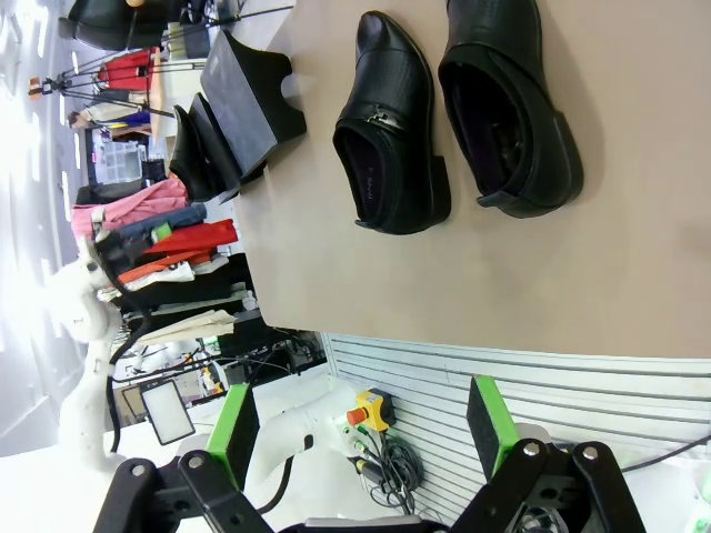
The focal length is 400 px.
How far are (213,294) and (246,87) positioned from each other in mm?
1610

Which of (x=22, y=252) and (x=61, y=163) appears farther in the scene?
(x=61, y=163)

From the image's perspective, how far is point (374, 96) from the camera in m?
0.40

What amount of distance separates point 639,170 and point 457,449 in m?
0.66

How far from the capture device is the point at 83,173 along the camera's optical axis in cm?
582.9

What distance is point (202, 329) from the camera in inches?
79.81

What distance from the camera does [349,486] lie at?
114.0 centimetres

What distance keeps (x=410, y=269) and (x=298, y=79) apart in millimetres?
393

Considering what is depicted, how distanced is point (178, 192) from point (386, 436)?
1.70 m

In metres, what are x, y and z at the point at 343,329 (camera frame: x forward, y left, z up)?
(0.724, 0.020, -0.100)

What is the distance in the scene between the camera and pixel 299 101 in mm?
659

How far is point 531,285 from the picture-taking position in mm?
364

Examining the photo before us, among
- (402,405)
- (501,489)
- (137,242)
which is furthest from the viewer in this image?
(402,405)

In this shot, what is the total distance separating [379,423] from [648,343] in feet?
2.33

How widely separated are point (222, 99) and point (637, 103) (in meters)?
0.71

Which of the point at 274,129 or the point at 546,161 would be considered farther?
the point at 274,129

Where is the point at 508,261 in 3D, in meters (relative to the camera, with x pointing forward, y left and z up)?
(0.382, -0.152, 0.012)

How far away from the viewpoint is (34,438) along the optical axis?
9.832 ft

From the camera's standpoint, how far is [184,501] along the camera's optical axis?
0.296ft

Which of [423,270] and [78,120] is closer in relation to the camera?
[423,270]

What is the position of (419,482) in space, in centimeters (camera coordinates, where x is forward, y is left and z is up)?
(87.1, -15.4, -49.9)

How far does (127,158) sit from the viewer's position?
5.87 m

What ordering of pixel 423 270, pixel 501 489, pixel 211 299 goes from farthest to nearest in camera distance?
pixel 211 299, pixel 423 270, pixel 501 489
